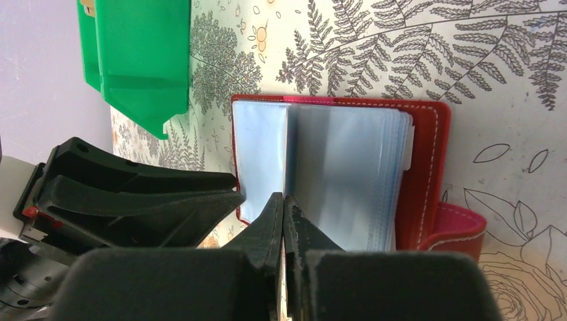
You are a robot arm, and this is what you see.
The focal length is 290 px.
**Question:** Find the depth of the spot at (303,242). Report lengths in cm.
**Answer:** 8.2 cm

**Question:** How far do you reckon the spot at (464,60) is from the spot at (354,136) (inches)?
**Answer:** 2.1 in

